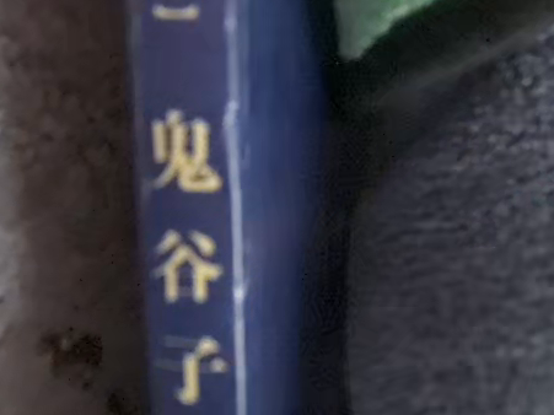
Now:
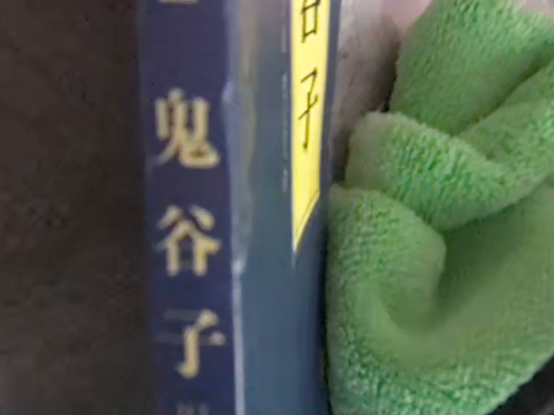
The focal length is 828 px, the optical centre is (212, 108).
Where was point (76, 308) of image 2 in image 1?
hidden
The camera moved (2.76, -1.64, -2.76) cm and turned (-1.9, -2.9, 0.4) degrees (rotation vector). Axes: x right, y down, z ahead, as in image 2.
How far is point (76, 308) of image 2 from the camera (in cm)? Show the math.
Match in image 1: hidden, so can't triangulate
Depth by eye ≈ 14.0 cm
